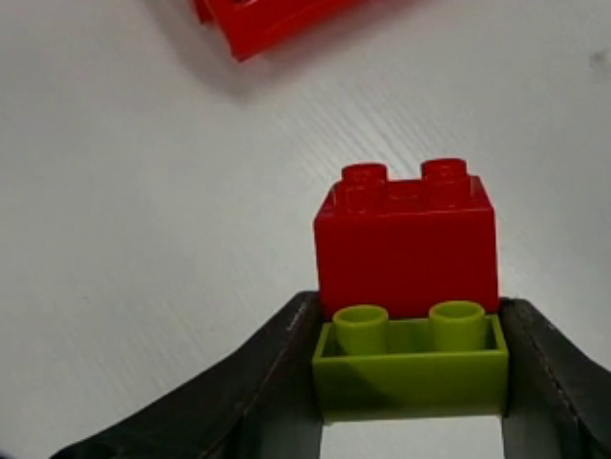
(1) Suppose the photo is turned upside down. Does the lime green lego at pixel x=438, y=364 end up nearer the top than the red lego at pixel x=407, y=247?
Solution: yes
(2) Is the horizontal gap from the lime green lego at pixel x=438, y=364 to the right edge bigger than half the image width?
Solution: no
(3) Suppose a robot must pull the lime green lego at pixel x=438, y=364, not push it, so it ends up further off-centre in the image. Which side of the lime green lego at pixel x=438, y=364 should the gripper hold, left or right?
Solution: right
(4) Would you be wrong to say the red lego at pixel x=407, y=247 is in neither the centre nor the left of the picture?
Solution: no
